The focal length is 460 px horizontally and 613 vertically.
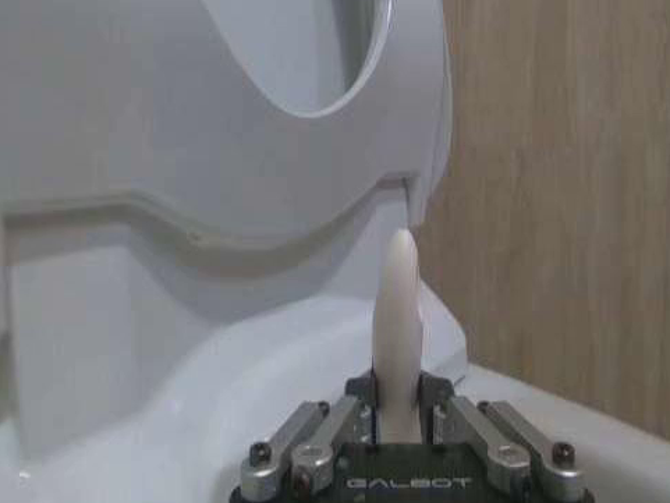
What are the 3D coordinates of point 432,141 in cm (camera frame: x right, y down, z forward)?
(9.1, -7.8, 41.9)

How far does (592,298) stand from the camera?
0.613m

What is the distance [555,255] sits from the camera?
64.4 cm

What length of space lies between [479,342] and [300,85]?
0.492 m

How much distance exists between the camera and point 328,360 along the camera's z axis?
315mm

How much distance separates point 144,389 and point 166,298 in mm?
37

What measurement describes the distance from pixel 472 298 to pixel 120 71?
629mm

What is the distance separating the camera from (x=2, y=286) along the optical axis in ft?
0.625

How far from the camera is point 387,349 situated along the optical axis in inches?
7.72

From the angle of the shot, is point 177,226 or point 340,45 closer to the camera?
point 177,226

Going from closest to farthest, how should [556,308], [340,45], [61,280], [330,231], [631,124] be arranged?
[61,280]
[330,231]
[340,45]
[631,124]
[556,308]

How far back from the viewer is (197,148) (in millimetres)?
237

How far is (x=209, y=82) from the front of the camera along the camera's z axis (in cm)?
24.0

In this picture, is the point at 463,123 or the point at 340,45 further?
the point at 463,123

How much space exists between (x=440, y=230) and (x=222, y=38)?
57.6 centimetres

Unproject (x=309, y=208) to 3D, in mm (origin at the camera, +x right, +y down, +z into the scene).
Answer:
(-17, -22, 312)

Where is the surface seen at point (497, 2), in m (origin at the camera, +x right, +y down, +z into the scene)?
(0.246, -0.284, 0.666)

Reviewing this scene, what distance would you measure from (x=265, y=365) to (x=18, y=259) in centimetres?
13.3

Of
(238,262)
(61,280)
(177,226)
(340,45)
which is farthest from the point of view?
(340,45)

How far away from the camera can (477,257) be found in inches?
28.58

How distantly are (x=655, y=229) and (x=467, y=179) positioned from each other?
0.274 metres

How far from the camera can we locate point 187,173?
0.771 feet

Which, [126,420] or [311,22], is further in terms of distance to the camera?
[311,22]
